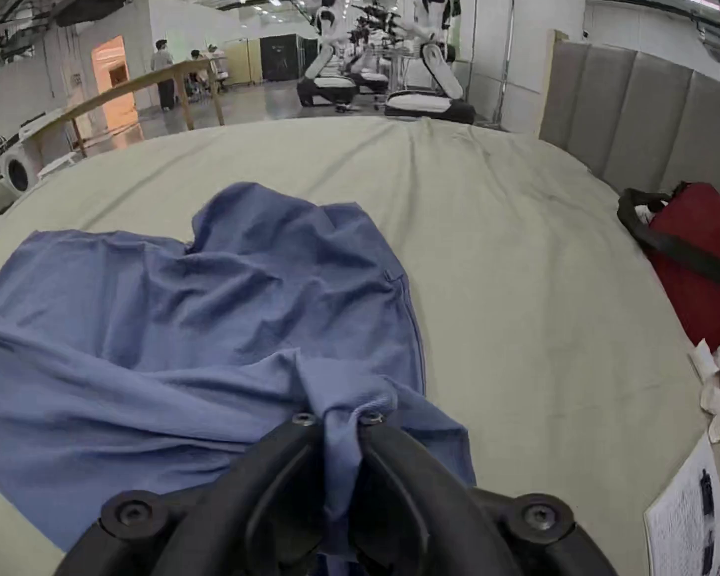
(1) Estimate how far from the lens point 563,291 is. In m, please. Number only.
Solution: 0.226
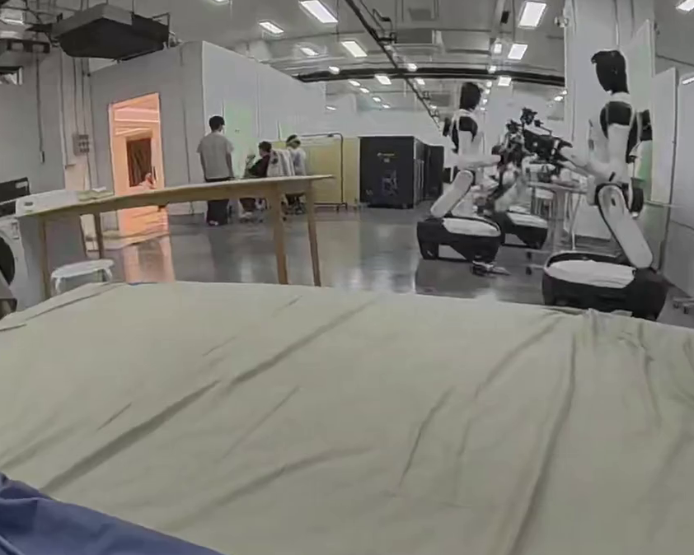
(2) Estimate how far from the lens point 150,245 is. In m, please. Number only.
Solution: 5.998
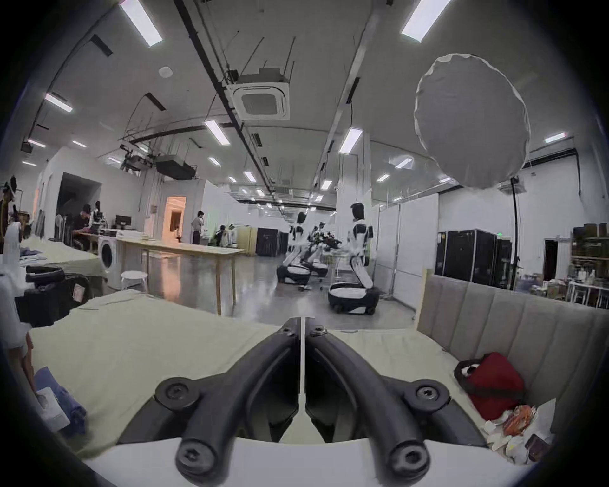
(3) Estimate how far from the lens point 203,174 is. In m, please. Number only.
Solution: 7.292
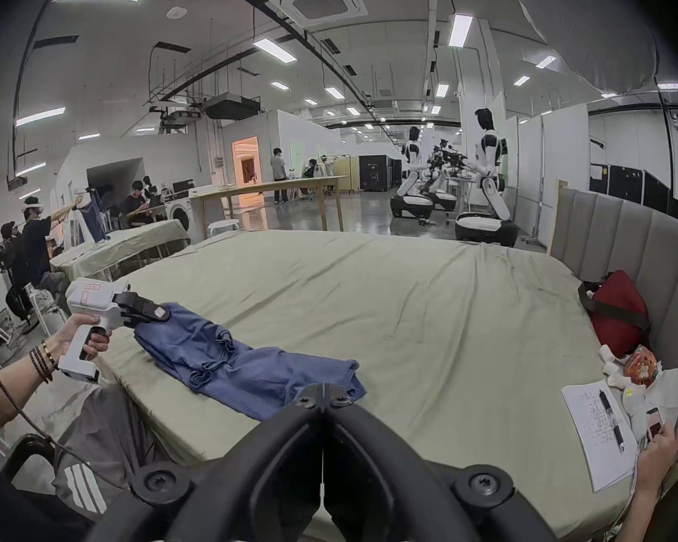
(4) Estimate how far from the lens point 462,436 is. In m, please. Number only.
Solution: 0.242
